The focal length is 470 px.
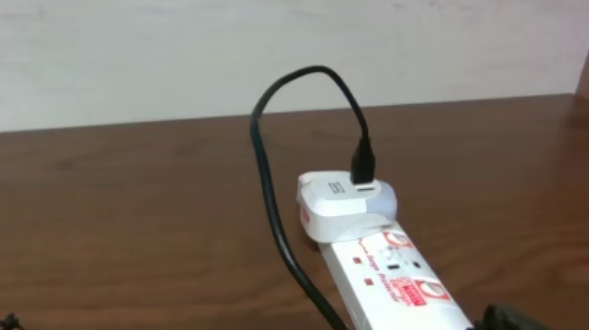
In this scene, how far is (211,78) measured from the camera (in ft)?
1.962

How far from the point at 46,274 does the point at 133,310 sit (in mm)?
87

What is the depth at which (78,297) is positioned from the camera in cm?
32.7

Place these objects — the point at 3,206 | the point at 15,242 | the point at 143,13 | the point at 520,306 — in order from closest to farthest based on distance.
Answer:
the point at 520,306, the point at 15,242, the point at 3,206, the point at 143,13

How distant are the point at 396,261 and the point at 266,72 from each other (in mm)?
345

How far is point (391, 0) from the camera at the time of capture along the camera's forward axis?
1.994 ft

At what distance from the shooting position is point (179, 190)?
0.464m

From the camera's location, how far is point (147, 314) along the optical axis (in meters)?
0.318

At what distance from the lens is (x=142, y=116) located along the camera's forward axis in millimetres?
599

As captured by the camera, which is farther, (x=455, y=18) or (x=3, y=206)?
(x=455, y=18)

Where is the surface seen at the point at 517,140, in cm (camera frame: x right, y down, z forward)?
(25.8, -2.8, 58.9)

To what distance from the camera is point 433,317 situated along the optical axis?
0.981ft

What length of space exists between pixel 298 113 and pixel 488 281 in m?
0.352

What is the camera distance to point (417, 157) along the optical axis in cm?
54.5

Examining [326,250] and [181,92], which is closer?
[326,250]

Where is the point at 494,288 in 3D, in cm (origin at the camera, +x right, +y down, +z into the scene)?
(14.6, 9.2, 36.3)

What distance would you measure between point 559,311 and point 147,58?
19.10 inches

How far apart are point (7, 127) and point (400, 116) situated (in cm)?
51.5

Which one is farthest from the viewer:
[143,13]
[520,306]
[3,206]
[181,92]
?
[181,92]

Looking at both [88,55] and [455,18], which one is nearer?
[88,55]

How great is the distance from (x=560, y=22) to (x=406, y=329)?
22.02 inches

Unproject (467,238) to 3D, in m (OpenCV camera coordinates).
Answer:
(0.144, 0.063, 0.418)

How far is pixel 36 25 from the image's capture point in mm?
515
